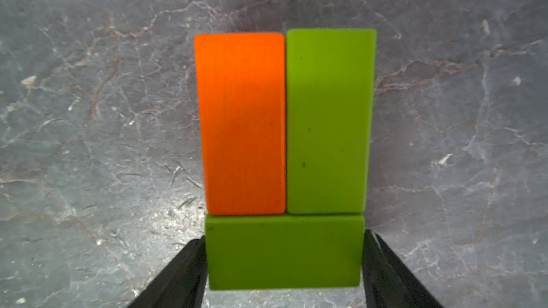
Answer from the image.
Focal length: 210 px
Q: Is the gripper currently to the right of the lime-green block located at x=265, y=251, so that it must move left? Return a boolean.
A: true
